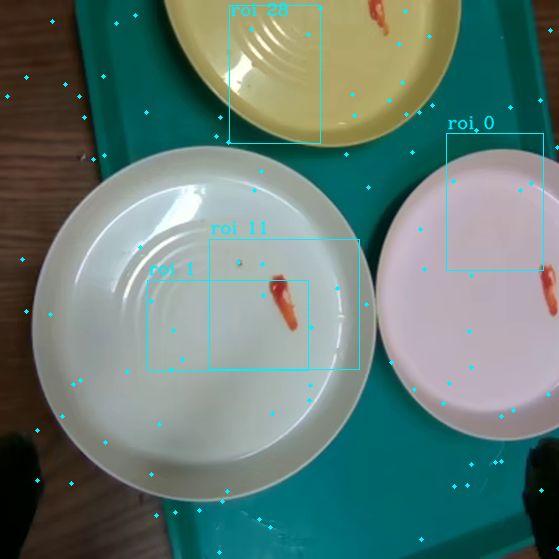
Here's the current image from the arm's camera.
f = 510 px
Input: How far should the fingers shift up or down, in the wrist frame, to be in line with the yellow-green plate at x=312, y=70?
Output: up 52 mm
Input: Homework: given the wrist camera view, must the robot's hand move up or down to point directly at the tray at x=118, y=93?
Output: up
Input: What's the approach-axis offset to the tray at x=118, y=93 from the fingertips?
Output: approx. 230 mm
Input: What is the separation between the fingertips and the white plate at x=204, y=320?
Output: approx. 193 mm
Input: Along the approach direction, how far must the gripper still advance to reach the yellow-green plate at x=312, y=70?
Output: approx. 263 mm
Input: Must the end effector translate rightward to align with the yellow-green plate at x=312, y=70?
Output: yes
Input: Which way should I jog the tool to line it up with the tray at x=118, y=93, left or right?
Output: left
